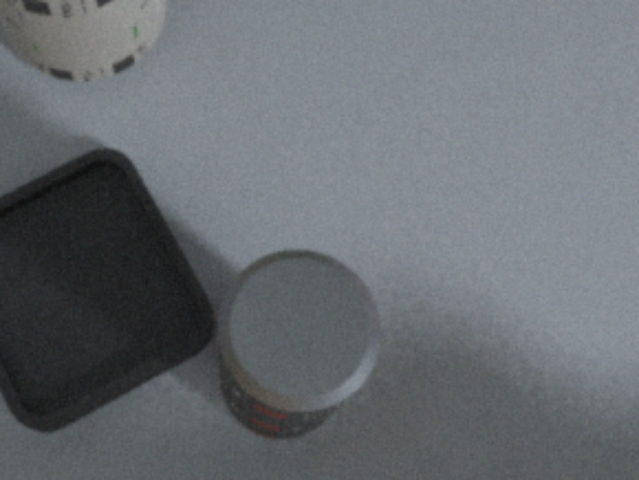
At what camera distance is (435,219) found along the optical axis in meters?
0.495

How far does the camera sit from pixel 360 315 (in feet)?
1.126

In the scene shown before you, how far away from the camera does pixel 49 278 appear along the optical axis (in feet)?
1.537

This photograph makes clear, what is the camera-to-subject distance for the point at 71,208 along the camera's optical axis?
47.7 cm

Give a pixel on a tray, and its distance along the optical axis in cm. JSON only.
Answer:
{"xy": [76, 289], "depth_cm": 46.8}

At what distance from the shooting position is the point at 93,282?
1.541 feet

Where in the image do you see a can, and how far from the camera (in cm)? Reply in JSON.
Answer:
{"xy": [294, 342], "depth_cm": 33.9}

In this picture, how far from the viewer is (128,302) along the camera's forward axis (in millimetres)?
469

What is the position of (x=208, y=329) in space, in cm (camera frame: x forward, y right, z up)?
(45.9, -4.9, -3.9)

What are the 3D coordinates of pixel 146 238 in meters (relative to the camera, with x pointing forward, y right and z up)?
(0.477, -0.080, 0.000)

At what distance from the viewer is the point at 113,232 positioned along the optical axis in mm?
476

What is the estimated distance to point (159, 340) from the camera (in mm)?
466
